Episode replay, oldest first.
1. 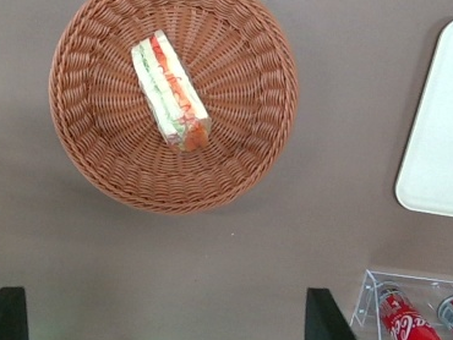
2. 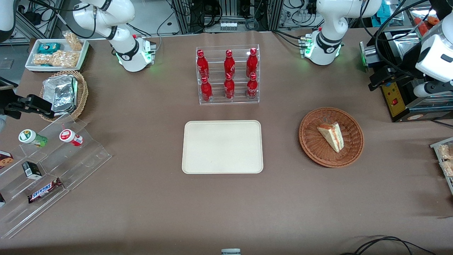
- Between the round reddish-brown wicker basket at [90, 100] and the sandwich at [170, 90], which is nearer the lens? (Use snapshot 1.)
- the sandwich
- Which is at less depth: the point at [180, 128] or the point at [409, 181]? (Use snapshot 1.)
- the point at [180, 128]
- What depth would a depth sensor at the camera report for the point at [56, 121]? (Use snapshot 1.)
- 21.7 inches
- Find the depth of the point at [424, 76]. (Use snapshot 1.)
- 24.6 inches
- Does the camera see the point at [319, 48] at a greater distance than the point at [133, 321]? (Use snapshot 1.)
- no
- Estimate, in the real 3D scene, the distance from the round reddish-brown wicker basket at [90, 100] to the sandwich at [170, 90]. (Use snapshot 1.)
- 5.4 inches
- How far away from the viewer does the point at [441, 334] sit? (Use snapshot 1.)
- 28.8 inches
